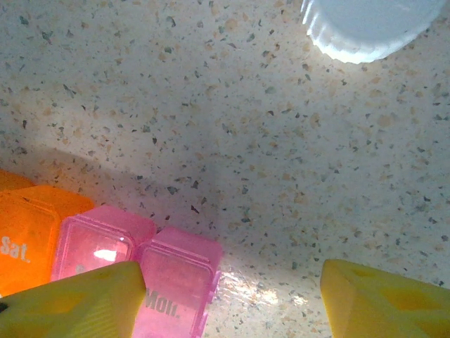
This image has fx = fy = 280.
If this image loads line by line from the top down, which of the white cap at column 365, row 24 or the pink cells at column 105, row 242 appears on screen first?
the white cap
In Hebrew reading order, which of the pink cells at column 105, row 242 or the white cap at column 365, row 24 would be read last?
the pink cells
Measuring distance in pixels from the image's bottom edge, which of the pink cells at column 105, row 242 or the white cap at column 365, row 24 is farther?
the white cap
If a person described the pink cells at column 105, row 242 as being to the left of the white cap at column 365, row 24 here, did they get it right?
yes
